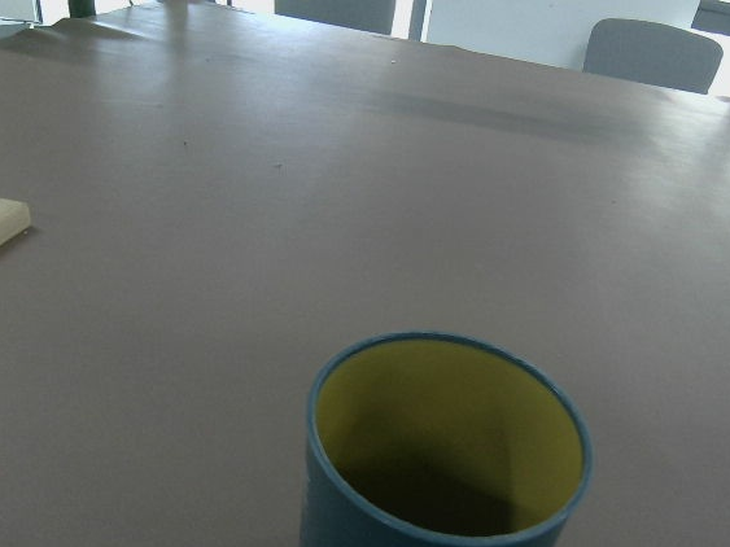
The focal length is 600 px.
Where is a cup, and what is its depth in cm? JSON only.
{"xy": [447, 456], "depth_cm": 22.0}
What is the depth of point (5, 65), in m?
0.69
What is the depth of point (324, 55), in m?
0.98
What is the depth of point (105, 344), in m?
0.32
